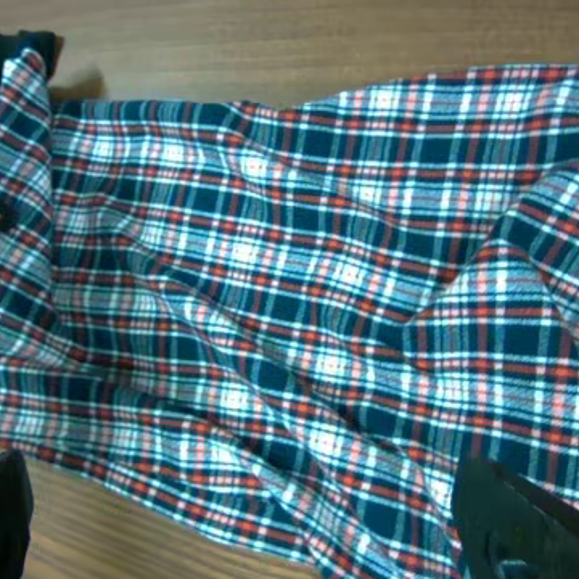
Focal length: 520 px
Question: What is the depth gap between the gripper fingertips and the plaid cloth @ (320,296), along the approach direction only?
Answer: About 28.6 cm.

Question: Tell me the sideways offset of the plaid cloth @ (320,296) relative to the end effector.
Answer: Right: 4.9 cm.

